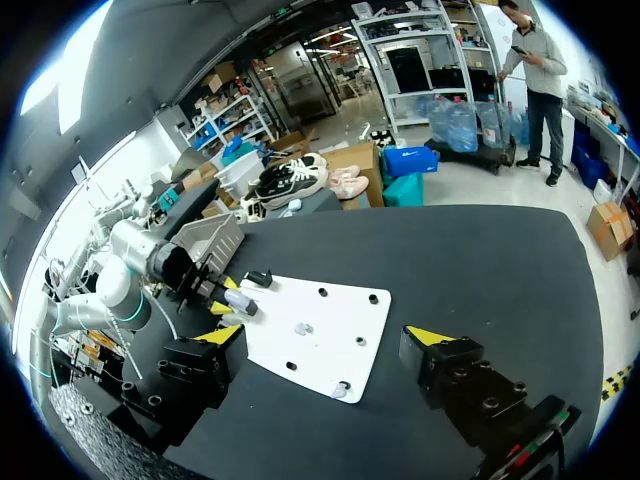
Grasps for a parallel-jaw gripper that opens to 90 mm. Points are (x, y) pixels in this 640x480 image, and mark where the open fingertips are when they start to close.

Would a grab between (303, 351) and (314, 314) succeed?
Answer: Yes

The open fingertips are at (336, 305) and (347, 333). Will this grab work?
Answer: No

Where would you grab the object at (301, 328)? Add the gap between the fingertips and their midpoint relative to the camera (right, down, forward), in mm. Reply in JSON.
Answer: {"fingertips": [[304, 319], [311, 348]], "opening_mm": 48, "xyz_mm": [-23, 113, 276]}

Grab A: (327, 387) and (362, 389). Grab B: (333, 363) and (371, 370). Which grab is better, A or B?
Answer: A

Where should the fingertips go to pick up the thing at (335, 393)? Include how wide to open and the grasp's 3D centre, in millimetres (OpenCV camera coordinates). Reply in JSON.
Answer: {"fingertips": [[329, 389], [359, 389]], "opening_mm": 37, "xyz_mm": [23, 162, 207]}

